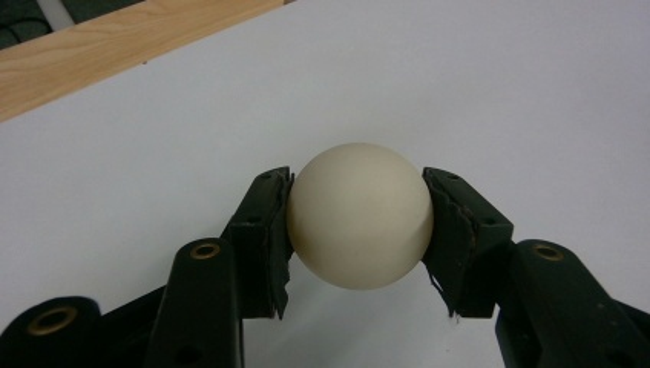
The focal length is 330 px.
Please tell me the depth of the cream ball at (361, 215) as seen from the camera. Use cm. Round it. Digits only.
7
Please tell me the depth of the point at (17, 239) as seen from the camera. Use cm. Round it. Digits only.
15
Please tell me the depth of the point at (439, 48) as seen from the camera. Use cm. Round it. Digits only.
24
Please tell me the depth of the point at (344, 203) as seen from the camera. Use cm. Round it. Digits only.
7
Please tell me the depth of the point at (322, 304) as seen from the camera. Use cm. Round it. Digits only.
15
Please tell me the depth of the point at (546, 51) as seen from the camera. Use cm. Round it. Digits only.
25
